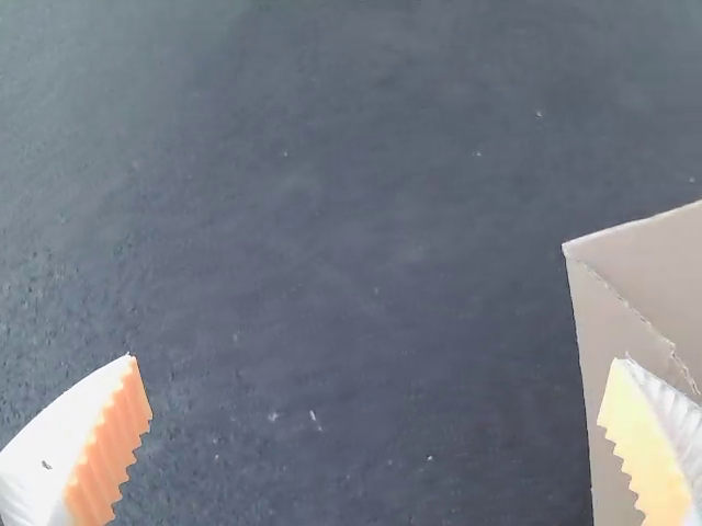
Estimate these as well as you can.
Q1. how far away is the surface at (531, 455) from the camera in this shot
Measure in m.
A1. 0.288

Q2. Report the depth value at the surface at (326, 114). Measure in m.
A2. 0.380

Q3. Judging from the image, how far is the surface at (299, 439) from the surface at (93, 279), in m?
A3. 0.154

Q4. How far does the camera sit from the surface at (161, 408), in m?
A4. 0.290

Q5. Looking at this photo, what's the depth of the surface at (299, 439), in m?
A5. 0.288

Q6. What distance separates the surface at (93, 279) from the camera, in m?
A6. 0.321

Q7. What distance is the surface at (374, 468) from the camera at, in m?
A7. 0.283

